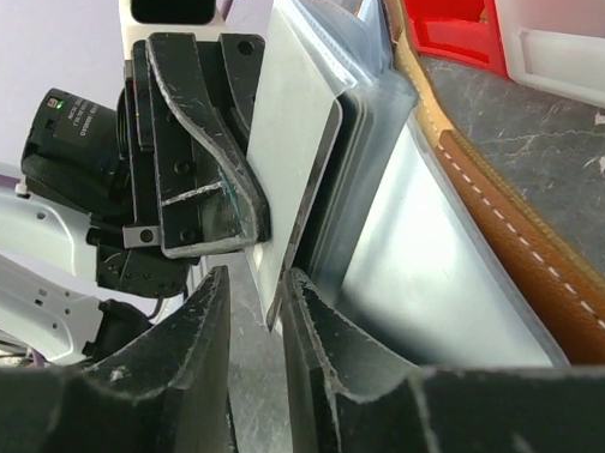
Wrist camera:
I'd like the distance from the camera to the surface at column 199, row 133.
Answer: Approx. 0.190 m.
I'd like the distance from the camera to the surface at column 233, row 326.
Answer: Approx. 0.575 m.
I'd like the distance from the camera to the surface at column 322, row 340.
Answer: Approx. 0.091 m.
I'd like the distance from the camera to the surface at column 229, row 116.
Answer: Approx. 0.212 m.
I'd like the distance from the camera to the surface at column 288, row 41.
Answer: Approx. 0.131 m.
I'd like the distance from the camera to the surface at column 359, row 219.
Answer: Approx. 0.126 m.
